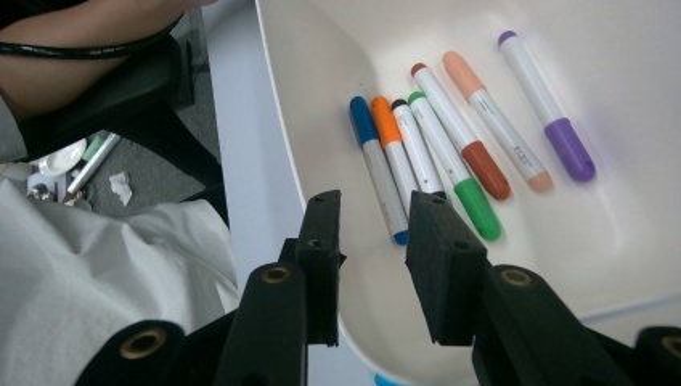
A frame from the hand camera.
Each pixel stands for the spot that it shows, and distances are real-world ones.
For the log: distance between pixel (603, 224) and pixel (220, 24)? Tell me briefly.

Straight-line distance, pixel (603, 224) to pixel (220, 24): 42 centimetres.

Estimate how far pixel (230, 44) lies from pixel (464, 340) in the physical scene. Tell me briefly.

The Euclidean distance from pixel (464, 340) to pixel (230, 44) measures 41 centimetres.

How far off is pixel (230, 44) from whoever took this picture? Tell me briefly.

Pixel (230, 44) appears at a camera distance of 39 centimetres.

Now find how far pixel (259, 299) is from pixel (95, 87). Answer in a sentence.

Measured in 3D, the distance from pixel (95, 87) to pixel (259, 299) is 44 centimetres.

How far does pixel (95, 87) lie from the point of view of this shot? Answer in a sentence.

From where the picture was taken, pixel (95, 87) is about 39 centimetres away.

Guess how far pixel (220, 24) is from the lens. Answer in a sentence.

From where the picture was taken, pixel (220, 24) is about 41 centimetres away.

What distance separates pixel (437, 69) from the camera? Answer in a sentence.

Seen from the camera, pixel (437, 69) lies at a depth of 30 centimetres.

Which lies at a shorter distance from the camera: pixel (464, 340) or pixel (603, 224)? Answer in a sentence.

Between pixel (464, 340) and pixel (603, 224), the one that comes first in depth is pixel (464, 340).

